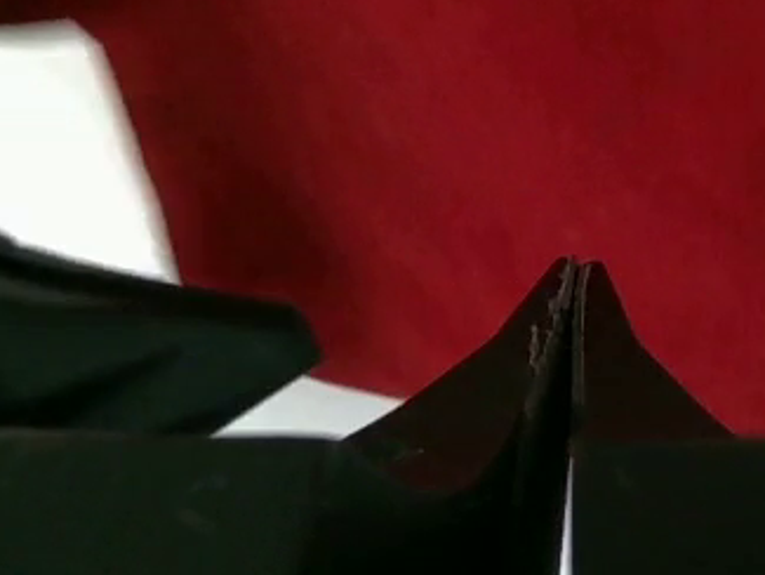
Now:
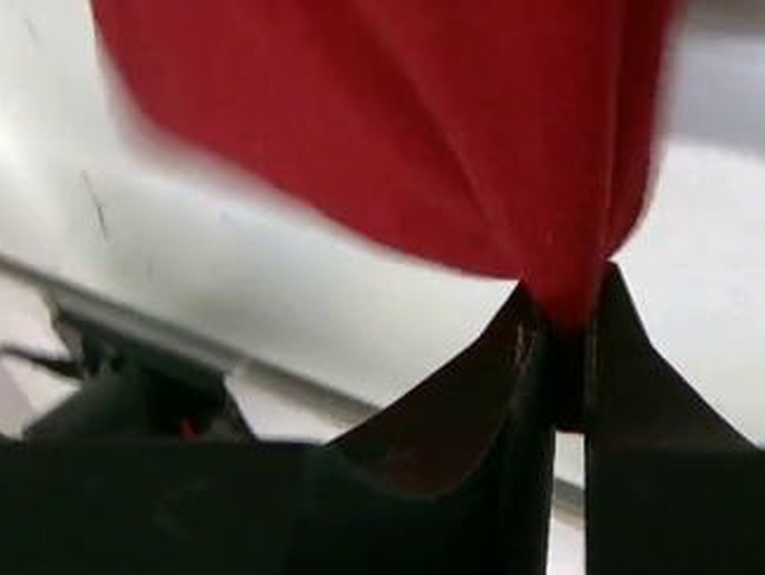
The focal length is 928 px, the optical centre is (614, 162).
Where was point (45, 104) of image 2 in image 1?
hidden
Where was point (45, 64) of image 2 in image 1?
hidden
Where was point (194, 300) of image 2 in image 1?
out of view
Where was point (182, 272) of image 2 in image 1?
out of view
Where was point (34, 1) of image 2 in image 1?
hidden
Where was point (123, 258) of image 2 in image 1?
out of view
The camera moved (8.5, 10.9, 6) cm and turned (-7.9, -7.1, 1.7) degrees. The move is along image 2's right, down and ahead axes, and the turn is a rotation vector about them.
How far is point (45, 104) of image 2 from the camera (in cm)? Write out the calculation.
In image 1: hidden, so can't triangulate
Depth by eye ≈ 41.4 cm
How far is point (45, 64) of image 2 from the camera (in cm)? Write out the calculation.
In image 1: hidden, so can't triangulate
Depth by eye ≈ 38.9 cm
